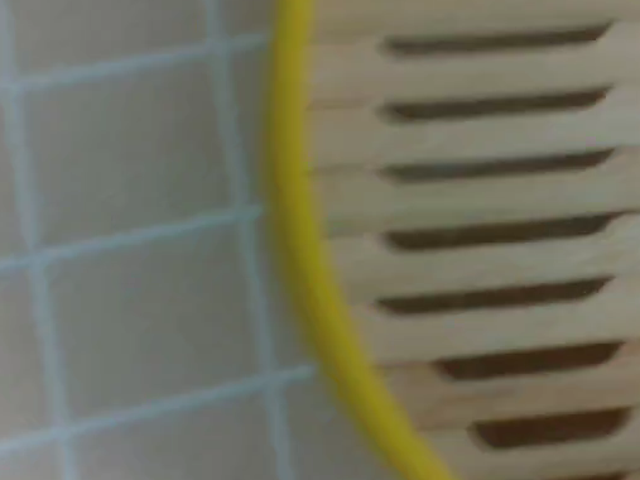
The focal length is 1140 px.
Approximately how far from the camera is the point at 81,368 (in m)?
0.267

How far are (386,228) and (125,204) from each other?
65 millimetres

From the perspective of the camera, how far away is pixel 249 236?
0.272 meters

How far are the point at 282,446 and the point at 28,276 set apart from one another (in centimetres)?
7.1

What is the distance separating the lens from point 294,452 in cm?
26.9

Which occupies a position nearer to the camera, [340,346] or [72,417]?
[340,346]

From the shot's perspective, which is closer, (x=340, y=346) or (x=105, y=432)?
(x=340, y=346)

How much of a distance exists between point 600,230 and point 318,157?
6.4cm

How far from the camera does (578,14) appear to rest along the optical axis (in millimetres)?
252

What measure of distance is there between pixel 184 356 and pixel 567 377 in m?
0.089

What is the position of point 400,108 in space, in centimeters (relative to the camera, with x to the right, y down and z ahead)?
(1.8, -2.9, 24.9)

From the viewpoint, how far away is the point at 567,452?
241 mm

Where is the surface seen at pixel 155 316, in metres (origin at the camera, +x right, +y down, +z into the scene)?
(-0.038, 0.018, 0.269)

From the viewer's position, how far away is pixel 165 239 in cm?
27.0

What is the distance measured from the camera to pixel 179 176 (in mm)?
272

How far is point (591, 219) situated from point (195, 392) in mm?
100

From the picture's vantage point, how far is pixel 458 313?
0.798 ft

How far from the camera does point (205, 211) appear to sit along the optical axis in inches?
10.69

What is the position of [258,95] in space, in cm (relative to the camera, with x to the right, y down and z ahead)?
(-1.5, -3.5, 27.5)

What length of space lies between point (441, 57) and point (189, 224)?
7.1 cm
